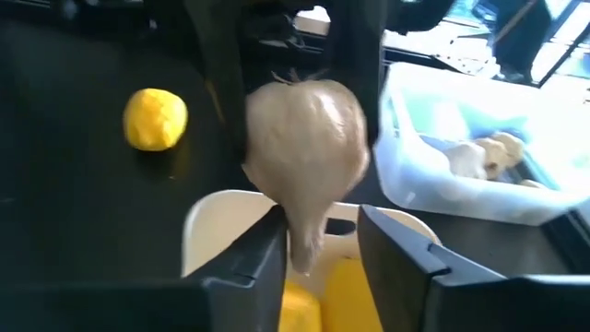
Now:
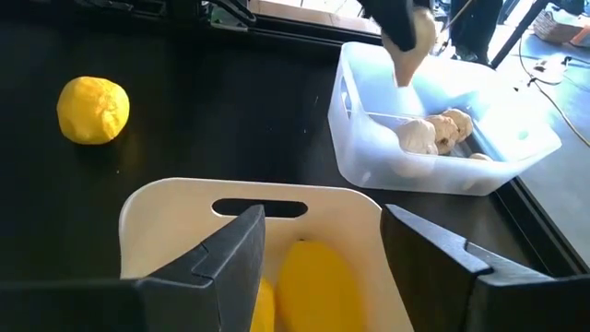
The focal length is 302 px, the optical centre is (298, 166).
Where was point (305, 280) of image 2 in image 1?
[352, 299]
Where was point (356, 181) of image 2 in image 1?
[399, 201]
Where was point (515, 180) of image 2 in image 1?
[573, 214]
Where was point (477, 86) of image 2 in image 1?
[525, 111]
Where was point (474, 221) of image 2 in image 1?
[522, 252]
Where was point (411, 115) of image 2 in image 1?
[458, 138]
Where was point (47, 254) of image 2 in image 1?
[110, 251]
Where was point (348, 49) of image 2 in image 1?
[397, 69]
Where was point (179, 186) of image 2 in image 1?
[238, 197]
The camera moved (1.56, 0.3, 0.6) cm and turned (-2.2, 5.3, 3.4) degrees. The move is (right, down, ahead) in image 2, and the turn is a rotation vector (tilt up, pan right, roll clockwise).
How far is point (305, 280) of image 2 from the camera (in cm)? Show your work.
In image 1: (352, 299)
Lens distortion: small
Corrected for the turn = (352, 299) rotated by (2.2, -5.3, -3.4) degrees = (330, 281)
Parallax in x = 330 - 305 = 25 px
Pixels from centre = 330 - 298 = 32 px
Depth = (focal length * move right - pixels from centre * move ahead) / parallax = (302 * 1.56 - 32 * 0.6) / 25 = (471.12 - 19.2) / 25 = 451.92 / 25 = 18.1 cm
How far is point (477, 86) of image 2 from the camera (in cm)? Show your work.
In image 1: (525, 111)
Lens distortion: small
Corrected for the turn = (525, 111) rotated by (2.2, -5.3, -3.4) degrees = (482, 91)
Parallax in x = 482 - 477 = 5 px, too small to triangulate
Depth by eye ~ 37.2 cm
